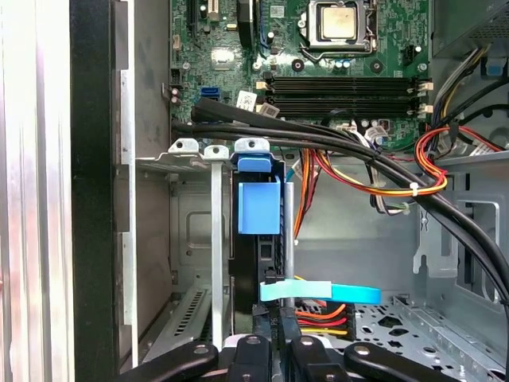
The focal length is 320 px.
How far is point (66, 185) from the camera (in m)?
0.315
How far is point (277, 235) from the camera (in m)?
0.168
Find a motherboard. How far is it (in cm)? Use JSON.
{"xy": [312, 57], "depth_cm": 29.4}
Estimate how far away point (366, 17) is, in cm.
29.4
